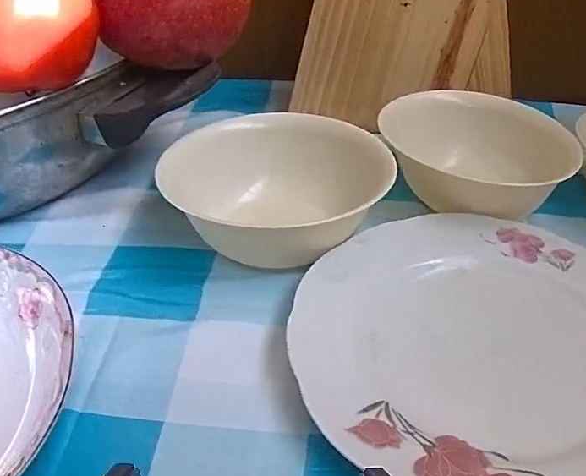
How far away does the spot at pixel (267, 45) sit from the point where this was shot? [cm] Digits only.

48.0

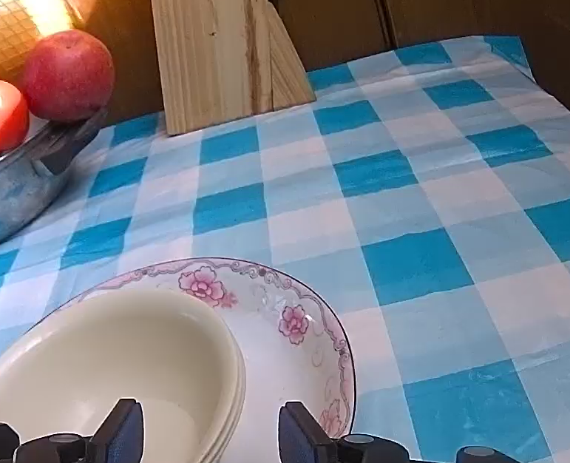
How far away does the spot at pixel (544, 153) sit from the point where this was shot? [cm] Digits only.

37.9

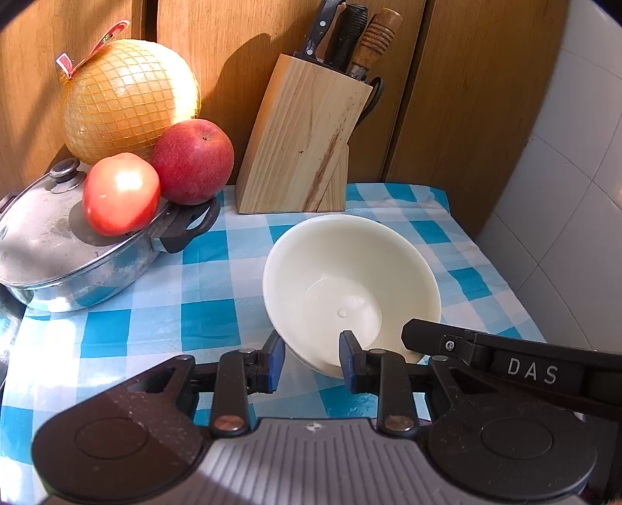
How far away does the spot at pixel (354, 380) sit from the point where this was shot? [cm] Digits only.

10.1

